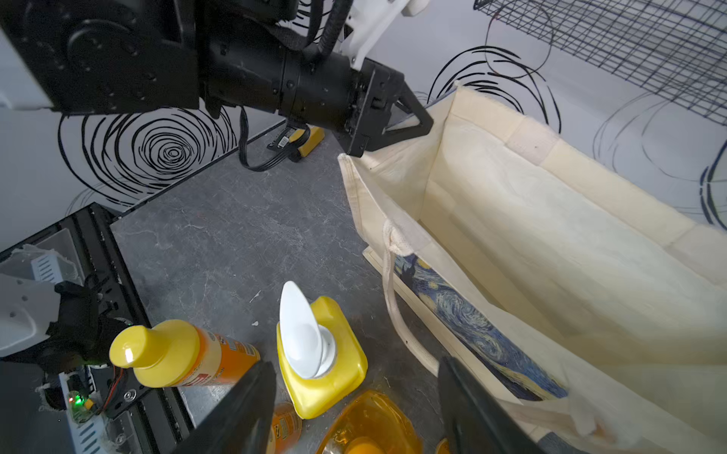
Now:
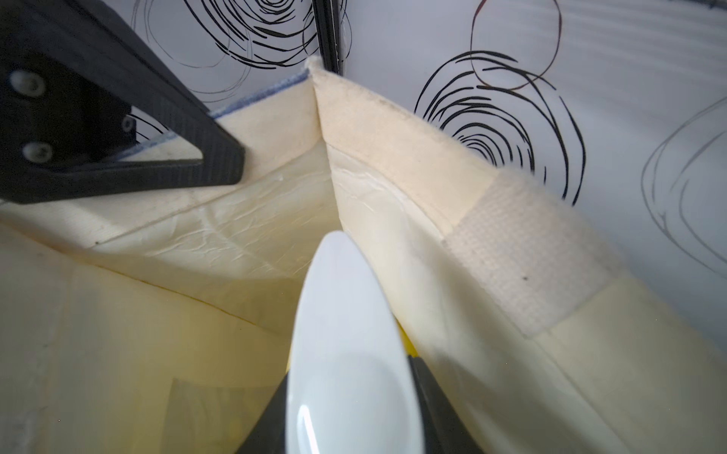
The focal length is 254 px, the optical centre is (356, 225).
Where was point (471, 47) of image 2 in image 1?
[486, 43]
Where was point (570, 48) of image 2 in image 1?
[557, 54]
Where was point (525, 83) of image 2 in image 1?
[524, 74]
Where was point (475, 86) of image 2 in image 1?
[486, 73]
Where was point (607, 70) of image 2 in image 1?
[579, 71]
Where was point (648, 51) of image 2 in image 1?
[602, 63]
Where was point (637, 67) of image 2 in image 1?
[596, 72]
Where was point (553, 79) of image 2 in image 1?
[544, 73]
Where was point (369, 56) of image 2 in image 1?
[391, 37]
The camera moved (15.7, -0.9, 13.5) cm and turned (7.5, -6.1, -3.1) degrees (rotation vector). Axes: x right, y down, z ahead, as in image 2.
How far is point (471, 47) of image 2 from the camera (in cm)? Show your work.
Match in image 1: (486, 43)
Lens distortion: small, but non-square pixels can throw off triangulation
Depth by eye ≈ 37.0 cm
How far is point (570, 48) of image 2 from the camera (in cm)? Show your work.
Match in image 1: (557, 54)
Lens distortion: small, but non-square pixels can throw off triangulation
Depth by eye ≈ 28.1 cm
